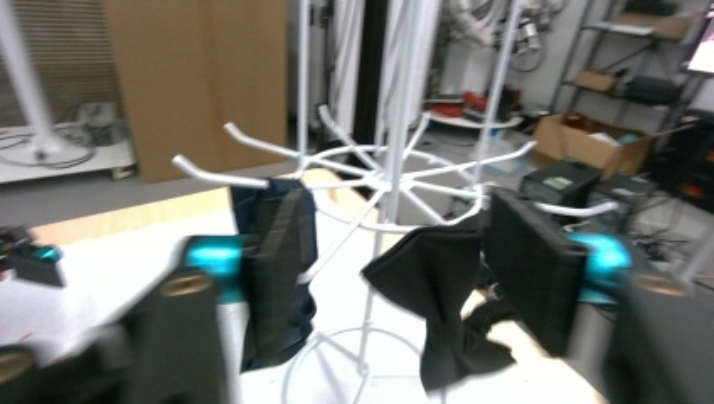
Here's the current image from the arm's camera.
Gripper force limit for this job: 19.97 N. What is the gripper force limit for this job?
The gripper force limit is 19.97 N.

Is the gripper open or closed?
The gripper is open.

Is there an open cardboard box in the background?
Yes, on the right.

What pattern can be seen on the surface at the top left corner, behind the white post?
Horizontal stripes or slats.

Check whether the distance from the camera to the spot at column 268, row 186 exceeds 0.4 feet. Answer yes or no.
Yes.

